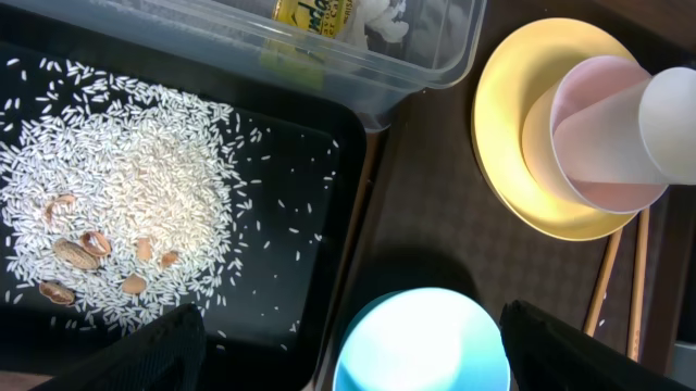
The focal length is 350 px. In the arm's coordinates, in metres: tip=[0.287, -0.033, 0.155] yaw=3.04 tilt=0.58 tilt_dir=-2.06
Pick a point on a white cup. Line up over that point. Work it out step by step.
White cup: at (674, 120)
Going straight down, the gripper lands at: (294, 260)
Gap right in the picture: about 0.234 m
Gap up in the picture: about 0.096 m
Picture right, in the arm's axes = (cos(yaw), sin(yaw)) = (cos(3.04), sin(3.04)) = (-0.995, 0.101)
Picture up, in the arm's axes = (-sin(yaw), cos(yaw)) = (-0.101, -0.995)
Move = gap right * picture right + gap up * picture up = 0.234 * (-0.995, 0.101) + 0.096 * (-0.101, -0.995) = (-0.243, -0.072) m
Goal = tip + move = (0.287, -0.033) + (-0.243, -0.072) = (0.044, -0.105) m
Length of the move = sqrt((-0.243)^2 + (-0.072)^2) = 0.253 m
Already lined up (within 0.02 m)? 0.253 >= 0.02, so no
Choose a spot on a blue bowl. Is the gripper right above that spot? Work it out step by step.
Blue bowl: at (424, 342)
Going straight down, the gripper lands at: (294, 260)
Gap right in the picture: about 0.098 m
Gap up in the picture: about -0.061 m
Picture right, in the arm's axes = (cos(yaw), sin(yaw)) = (cos(3.04), sin(3.04)) = (-0.995, 0.101)
Picture up, in the arm's axes = (-sin(yaw), cos(yaw)) = (-0.101, -0.995)
Move = gap right * picture right + gap up * picture up = 0.098 * (-0.995, 0.101) + (-0.061) * (-0.101, -0.995) = (-0.091, 0.071) m
Goal = tip + move = (0.287, -0.033) + (-0.091, 0.071) = (0.196, 0.038) m
Length of the move = sqrt((-0.091)^2 + 0.071^2) = 0.115 m
Lined up (within 0.02 m)? 0.115 >= 0.02, so no
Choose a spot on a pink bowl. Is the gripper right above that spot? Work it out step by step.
Pink bowl: at (570, 102)
Going straight down, the gripper lands at: (294, 260)
Gap right in the picture: about 0.218 m
Gap up in the picture: about 0.128 m
Picture right, in the arm's axes = (cos(yaw), sin(yaw)) = (cos(3.04), sin(3.04)) = (-0.995, 0.101)
Picture up, in the arm's axes = (-sin(yaw), cos(yaw)) = (-0.101, -0.995)
Move = gap right * picture right + gap up * picture up = 0.218 * (-0.995, 0.101) + 0.128 * (-0.101, -0.995) = (-0.230, -0.105) m
Goal = tip + move = (0.287, -0.033) + (-0.230, -0.105) = (0.057, -0.138) m
Length of the move = sqrt((-0.230)^2 + (-0.105)^2) = 0.253 m
Lined up (within 0.02 m)? 0.253 >= 0.02, so no
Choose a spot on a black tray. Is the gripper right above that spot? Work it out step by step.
Black tray: at (314, 163)
Going straight down, the gripper lands at: (294, 260)
Gap right in the picture: about 0.014 m
Gap up in the picture: about 0.071 m
Picture right, in the arm's axes = (cos(yaw), sin(yaw)) = (cos(3.04), sin(3.04)) = (-0.995, 0.101)
Picture up, in the arm's axes = (-sin(yaw), cos(yaw)) = (-0.101, -0.995)
Move = gap right * picture right + gap up * picture up = 0.014 * (-0.995, 0.101) + 0.071 * (-0.101, -0.995) = (-0.021, -0.069) m
Goal = tip + move = (0.287, -0.033) + (-0.021, -0.069) = (0.266, -0.102) m
Length of the move = sqrt((-0.021)^2 + (-0.069)^2) = 0.072 m
Lined up (within 0.02 m)? 0.072 >= 0.02, so no
